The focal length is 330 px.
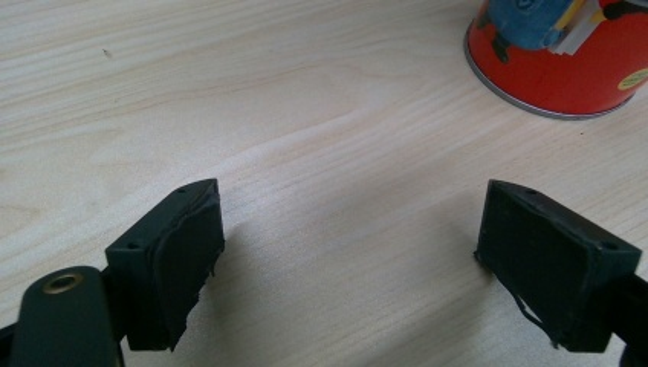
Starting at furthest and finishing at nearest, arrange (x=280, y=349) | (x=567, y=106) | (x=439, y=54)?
(x=439, y=54)
(x=567, y=106)
(x=280, y=349)

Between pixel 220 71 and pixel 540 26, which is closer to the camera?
pixel 540 26

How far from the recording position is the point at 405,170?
116 mm

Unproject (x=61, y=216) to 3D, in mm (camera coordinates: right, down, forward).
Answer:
(-86, 11, 108)

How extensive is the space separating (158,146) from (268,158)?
4.1 centimetres

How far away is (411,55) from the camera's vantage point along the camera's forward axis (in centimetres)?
14.3

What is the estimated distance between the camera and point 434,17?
155mm

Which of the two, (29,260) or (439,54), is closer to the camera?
(29,260)

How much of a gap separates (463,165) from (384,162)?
28mm

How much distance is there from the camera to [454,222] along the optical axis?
10.7 centimetres

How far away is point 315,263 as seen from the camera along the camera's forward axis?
0.331 ft

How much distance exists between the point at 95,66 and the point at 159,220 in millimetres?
111

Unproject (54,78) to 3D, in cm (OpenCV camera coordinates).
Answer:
(-11.2, -4.4, 13.6)

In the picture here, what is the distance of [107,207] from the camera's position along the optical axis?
4.30 inches

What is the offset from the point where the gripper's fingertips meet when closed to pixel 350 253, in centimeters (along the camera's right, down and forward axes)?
(-0.1, 1.4, -1.1)

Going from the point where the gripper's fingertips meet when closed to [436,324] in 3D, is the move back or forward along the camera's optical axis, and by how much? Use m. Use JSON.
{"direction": "back", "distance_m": 0.020}

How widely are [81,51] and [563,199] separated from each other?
201mm

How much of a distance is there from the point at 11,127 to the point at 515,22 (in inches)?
7.37

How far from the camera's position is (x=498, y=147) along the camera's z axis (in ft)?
0.40

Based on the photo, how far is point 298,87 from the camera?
5.29 inches

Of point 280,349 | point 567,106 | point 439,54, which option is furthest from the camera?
point 439,54

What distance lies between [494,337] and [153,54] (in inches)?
6.50

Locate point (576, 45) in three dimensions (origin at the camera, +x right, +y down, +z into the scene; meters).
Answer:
(0.079, -0.044, 0.103)

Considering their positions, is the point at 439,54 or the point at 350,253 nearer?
the point at 350,253

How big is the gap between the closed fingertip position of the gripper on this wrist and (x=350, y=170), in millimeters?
12

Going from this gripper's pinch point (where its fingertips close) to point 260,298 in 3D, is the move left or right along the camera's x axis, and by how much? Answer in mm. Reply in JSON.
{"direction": "left", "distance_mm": 28}

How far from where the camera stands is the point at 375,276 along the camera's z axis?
99 mm
